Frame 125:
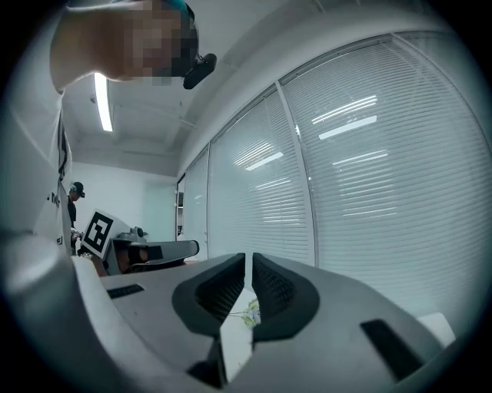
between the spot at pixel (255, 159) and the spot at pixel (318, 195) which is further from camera the spot at pixel (255, 159)
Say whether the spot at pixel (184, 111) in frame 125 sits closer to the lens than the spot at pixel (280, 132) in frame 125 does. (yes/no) no
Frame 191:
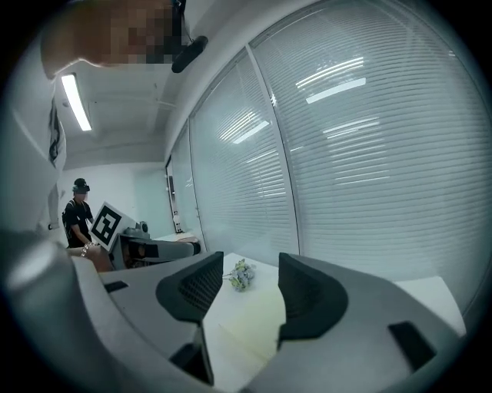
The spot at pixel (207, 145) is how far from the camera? 38.1 inches
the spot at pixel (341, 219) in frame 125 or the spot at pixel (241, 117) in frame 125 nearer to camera the spot at pixel (341, 219) in frame 125
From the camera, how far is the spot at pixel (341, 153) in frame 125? 16.7 inches
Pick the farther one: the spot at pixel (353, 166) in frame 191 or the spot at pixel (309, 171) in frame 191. the spot at pixel (309, 171) in frame 191
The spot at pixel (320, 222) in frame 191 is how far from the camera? 16.6 inches
